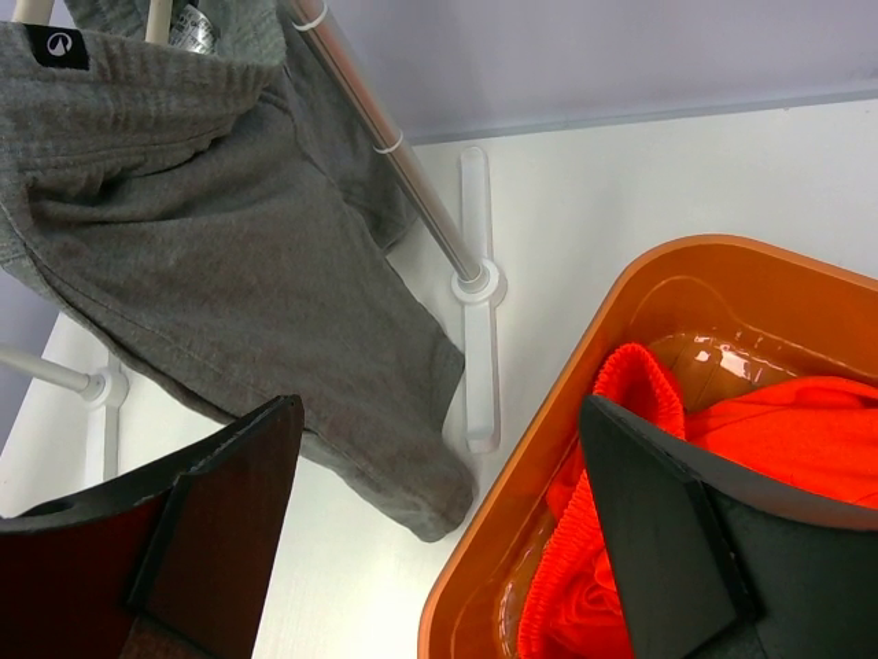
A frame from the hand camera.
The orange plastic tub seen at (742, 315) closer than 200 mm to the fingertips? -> no
